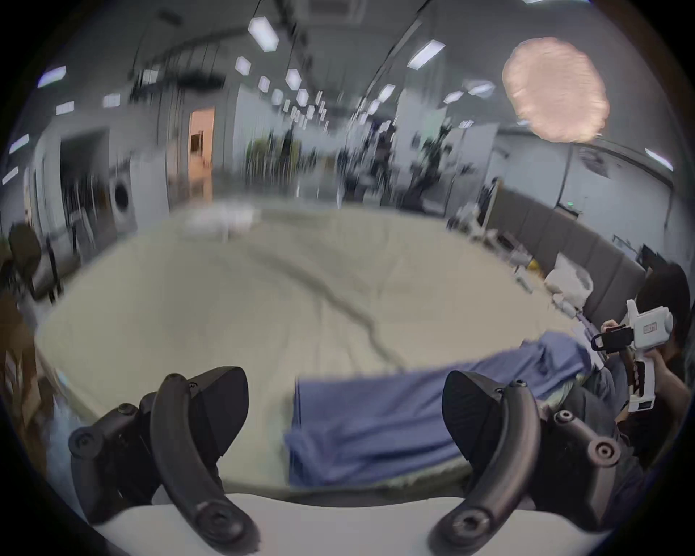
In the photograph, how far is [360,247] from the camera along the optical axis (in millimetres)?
618

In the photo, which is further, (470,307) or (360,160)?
(360,160)

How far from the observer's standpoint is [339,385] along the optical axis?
24.3cm

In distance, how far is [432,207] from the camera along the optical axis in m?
2.635

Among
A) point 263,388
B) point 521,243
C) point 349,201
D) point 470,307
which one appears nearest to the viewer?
point 263,388

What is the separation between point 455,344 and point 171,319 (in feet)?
1.715

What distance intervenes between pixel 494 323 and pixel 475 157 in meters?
3.289

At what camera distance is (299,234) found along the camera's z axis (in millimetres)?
634

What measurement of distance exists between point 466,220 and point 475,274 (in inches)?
21.74

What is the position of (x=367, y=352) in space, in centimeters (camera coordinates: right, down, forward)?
(3.0, 11.3, 30.2)

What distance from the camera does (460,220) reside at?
1.034 metres

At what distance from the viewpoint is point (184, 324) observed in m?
0.275

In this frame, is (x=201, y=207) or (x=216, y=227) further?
(x=201, y=207)

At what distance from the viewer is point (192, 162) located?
16.620ft

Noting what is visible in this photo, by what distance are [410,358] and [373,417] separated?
0.384 ft

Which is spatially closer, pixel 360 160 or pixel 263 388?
pixel 263 388

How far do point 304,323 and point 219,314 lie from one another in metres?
0.155

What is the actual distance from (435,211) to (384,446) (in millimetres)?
2949

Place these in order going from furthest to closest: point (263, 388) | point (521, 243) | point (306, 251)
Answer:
point (521, 243)
point (306, 251)
point (263, 388)

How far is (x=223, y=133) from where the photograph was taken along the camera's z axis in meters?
4.801

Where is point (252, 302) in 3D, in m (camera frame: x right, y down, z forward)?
(-0.175, 0.043, 0.351)

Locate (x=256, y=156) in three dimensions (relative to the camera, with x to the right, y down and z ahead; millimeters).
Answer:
(-3099, -4144, 5712)

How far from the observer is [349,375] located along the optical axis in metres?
0.265
